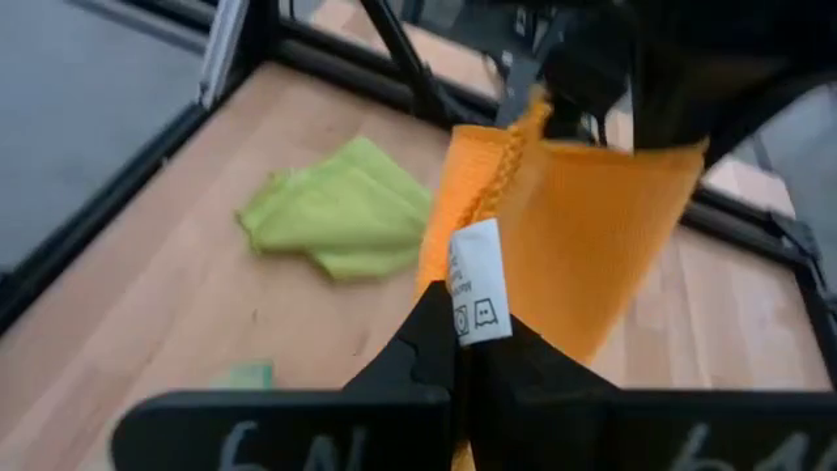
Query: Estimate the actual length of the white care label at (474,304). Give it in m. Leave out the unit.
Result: 0.022
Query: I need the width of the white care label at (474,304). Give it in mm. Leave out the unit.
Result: 10
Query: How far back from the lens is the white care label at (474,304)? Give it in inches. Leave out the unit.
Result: 3.2
